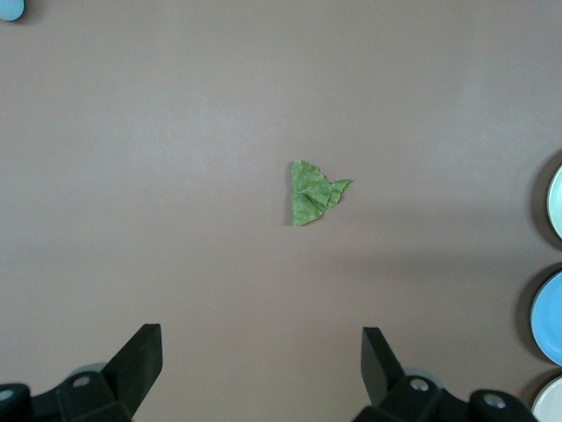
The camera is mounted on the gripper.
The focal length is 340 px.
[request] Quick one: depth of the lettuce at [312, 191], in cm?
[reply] 59.3 centimeters
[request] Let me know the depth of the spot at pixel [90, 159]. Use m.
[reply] 0.622 meters
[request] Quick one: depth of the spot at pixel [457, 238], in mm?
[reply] 596 millimeters
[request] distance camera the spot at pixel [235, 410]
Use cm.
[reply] 65.9 centimeters
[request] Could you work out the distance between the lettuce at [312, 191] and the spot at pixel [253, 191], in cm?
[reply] 10.5 centimeters
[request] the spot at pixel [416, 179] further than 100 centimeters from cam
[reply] No
